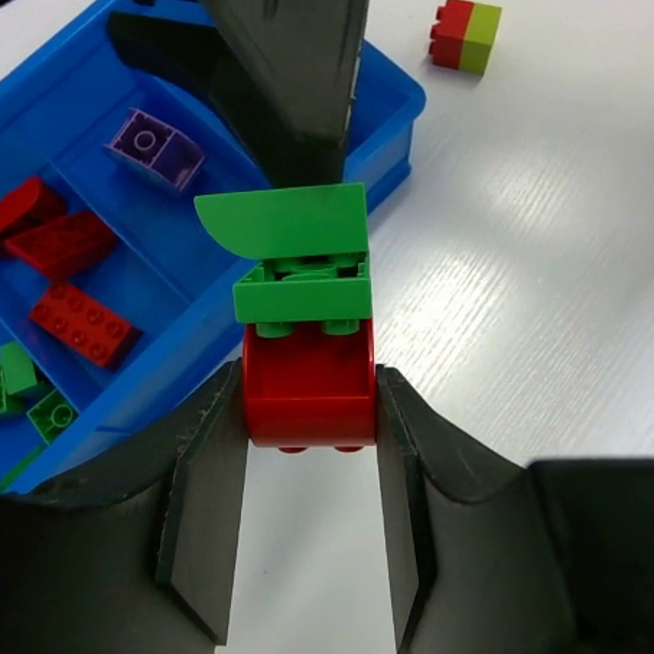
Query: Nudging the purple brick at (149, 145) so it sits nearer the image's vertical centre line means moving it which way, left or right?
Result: right
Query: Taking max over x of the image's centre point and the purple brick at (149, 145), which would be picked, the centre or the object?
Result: the centre
